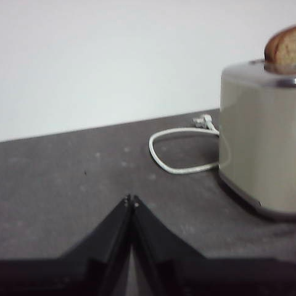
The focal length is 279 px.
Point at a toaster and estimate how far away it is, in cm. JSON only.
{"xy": [274, 148], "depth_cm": 31.1}
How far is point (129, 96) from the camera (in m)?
0.784
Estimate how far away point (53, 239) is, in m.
0.371
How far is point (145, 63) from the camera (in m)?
0.759
